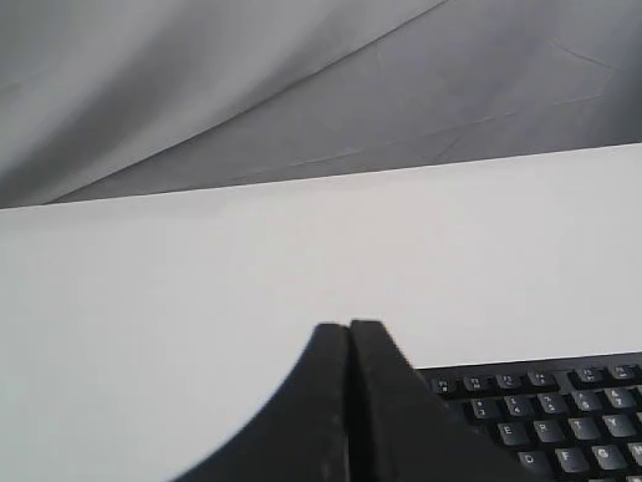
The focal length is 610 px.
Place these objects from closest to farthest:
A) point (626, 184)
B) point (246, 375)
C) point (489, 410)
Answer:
point (489, 410) → point (246, 375) → point (626, 184)

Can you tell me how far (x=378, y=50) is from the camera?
92.5 cm

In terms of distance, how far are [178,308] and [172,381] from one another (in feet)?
0.265

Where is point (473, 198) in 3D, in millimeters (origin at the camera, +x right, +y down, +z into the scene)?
(146, -40, 580)

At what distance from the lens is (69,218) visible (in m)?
0.607

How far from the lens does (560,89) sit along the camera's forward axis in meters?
1.006

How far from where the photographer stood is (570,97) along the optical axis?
1016 mm

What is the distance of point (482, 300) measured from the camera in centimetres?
45.5

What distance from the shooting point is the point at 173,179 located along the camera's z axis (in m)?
0.986

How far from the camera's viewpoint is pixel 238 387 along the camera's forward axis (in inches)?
15.70

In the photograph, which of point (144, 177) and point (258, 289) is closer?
point (258, 289)

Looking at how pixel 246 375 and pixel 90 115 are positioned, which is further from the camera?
pixel 90 115

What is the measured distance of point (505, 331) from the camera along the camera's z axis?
0.423 meters

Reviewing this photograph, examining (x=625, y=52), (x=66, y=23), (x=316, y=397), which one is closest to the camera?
(x=316, y=397)

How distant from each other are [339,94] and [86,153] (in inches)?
15.29

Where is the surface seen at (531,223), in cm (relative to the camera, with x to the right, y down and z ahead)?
(18.6, -1.5, 53.5)

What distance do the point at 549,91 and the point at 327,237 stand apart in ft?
2.104

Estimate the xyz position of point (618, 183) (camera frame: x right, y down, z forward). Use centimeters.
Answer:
(28.7, -5.5, 58.2)

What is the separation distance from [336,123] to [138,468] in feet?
2.342

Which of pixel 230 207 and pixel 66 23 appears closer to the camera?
pixel 230 207

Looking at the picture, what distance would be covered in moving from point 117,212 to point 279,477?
0.583 metres

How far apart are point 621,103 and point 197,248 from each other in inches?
32.18

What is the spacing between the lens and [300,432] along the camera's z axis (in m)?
0.076
